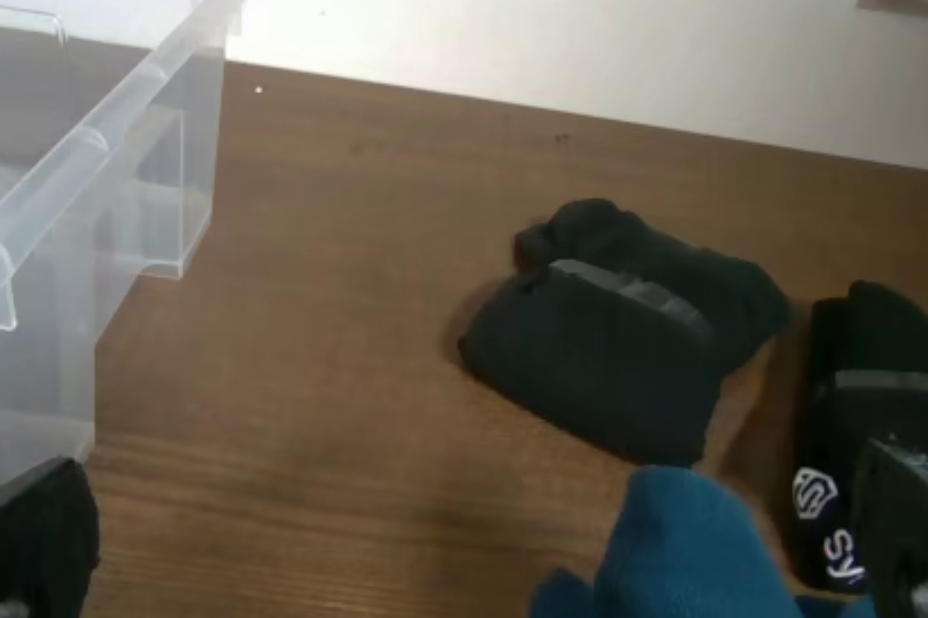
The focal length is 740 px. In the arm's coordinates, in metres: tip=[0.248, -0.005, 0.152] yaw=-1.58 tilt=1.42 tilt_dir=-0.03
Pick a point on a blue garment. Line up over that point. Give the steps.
Blue garment: at (687, 580)
Where the gripper would land: below the picture
Gap right in the picture: about 0.062 m
Gap up in the picture: about 0.030 m
Picture right, in the arm's axes = (cos(yaw), sin(yaw)) = (cos(-1.58), sin(-1.58)) = (-0.009, -1.000)
Picture up, in the arm's axes = (-sin(yaw), cos(yaw)) = (1.000, -0.009)
Move = gap right * picture right + gap up * picture up = 0.062 * (-0.009, -1.000) + 0.030 * (1.000, -0.009) = (0.029, -0.062) m
Target = tip + move = (0.248, -0.005) + (0.029, -0.062) = (0.277, -0.067) m
Distance to move = sqrt(0.029^2 + (-0.062)^2) = 0.068 m
Lined up before moving (within 0.02 m)? 0.068 >= 0.02, so no
